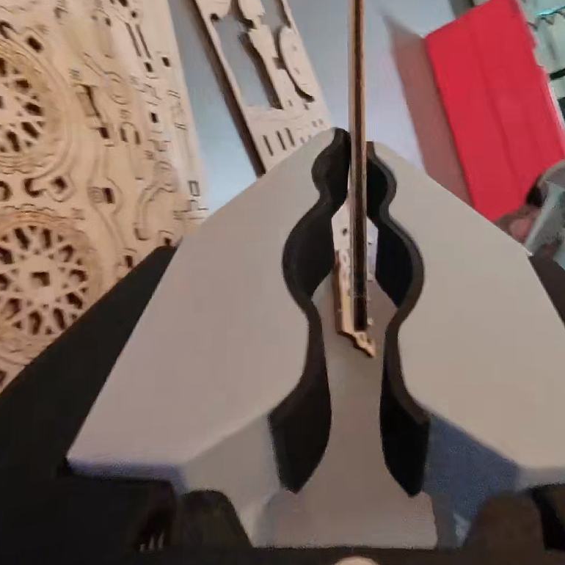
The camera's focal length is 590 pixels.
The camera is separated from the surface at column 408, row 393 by 3 inches.
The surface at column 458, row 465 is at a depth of 3 inches.
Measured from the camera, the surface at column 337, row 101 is 13 inches away.
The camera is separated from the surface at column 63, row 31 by 6 inches.
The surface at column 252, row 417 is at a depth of 3 inches.
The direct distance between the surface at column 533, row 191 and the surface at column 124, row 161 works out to 11 inches.
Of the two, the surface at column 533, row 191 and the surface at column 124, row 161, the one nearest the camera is the surface at column 124, row 161.
